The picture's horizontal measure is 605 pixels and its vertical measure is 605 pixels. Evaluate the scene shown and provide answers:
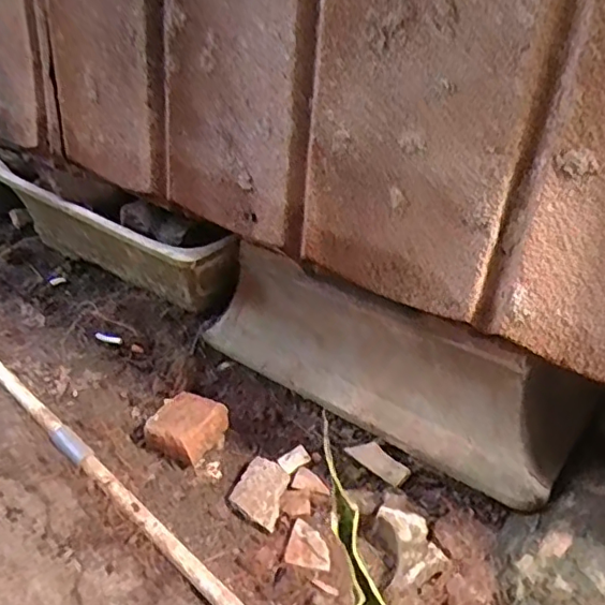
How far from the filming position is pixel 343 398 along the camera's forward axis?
2.794 feet

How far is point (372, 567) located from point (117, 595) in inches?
11.36

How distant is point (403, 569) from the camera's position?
2.182 ft

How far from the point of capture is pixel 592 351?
497 mm

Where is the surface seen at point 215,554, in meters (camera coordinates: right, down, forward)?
(-0.103, 0.295, 0.719)

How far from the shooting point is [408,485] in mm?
779

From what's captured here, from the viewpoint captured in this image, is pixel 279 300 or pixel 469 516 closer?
pixel 469 516

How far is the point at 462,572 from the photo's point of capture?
2.165ft

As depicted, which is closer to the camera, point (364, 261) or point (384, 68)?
point (384, 68)

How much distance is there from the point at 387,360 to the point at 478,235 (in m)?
0.322

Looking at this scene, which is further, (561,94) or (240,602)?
(240,602)

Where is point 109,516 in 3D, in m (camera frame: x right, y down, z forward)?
(-0.238, 0.264, 0.758)

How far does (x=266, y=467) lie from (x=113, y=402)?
0.273 m

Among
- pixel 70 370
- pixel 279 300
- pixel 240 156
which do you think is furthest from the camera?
pixel 70 370

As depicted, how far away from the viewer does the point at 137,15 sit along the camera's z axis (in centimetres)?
65.1

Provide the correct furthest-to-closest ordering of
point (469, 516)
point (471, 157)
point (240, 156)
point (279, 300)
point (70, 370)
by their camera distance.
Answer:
point (70, 370)
point (279, 300)
point (469, 516)
point (240, 156)
point (471, 157)

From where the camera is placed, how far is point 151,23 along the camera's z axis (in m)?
0.655

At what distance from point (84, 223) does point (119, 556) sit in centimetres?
58.1

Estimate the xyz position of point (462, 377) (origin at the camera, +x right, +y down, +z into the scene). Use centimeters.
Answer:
(18.8, 8.7, 71.9)

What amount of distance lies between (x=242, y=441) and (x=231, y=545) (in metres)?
0.165

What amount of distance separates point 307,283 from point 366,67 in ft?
1.285

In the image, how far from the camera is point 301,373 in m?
0.905

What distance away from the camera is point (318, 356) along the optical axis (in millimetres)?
886
